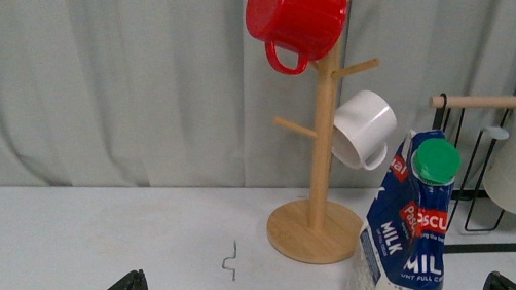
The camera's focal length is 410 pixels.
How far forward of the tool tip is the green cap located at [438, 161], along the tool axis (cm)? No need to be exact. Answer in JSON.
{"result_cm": 16}
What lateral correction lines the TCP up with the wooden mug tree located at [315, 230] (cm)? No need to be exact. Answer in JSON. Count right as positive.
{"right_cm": 5}
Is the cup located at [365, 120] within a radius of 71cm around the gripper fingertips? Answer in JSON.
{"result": true}
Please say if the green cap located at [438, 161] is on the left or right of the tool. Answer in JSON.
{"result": "right"}
